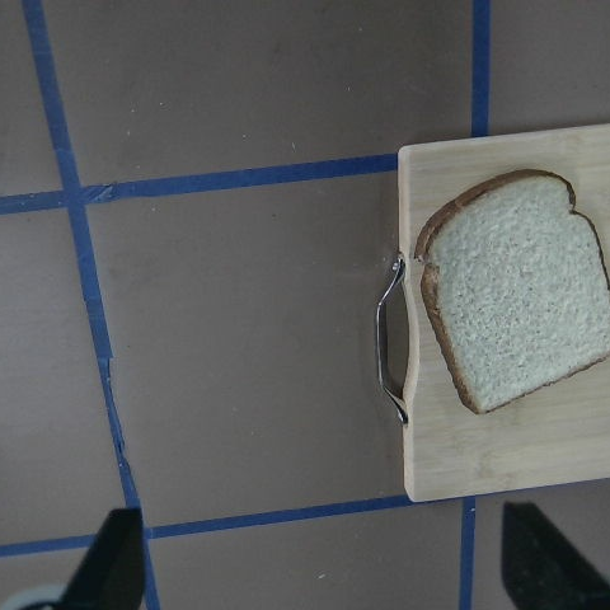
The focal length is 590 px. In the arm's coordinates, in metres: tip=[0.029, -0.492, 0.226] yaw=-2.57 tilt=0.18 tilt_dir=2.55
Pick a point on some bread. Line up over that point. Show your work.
Bread: at (516, 289)
Going straight down, the gripper lands at: (268, 304)
Gap right in the picture ≈ 0.145 m
Gap up in the picture ≈ 0.010 m
Picture right, in the arm's axes = (cos(yaw), sin(yaw)) = (cos(-2.57), sin(-2.57)) = (-0.841, -0.541)
Picture up, in the arm's axes = (-sin(yaw), cos(yaw)) = (0.541, -0.841)
Move = gap right · picture right + gap up · picture up = 0.145 · (-0.841, -0.541) + 0.010 · (0.541, -0.841) = (-0.117, -0.087) m
Target = tip + move = (0.029, -0.492) + (-0.117, -0.087) = (-0.088, -0.579) m
Distance to move = √((-0.117)² + (-0.087)²) = 0.146 m
Lined up before the move (within 0.02 m)? 0.146 ≥ 0.02, so no
